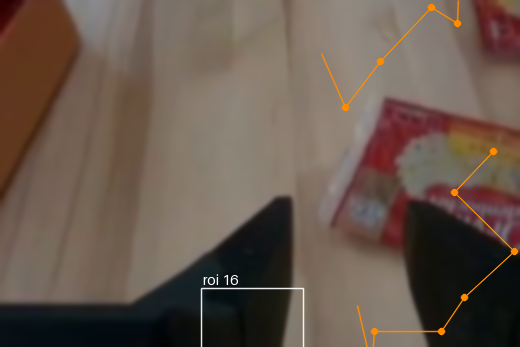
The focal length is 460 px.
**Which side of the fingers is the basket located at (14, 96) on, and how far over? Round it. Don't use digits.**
left: twenty-three centimetres

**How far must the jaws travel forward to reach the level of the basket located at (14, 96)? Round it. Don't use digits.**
twenty-three centimetres

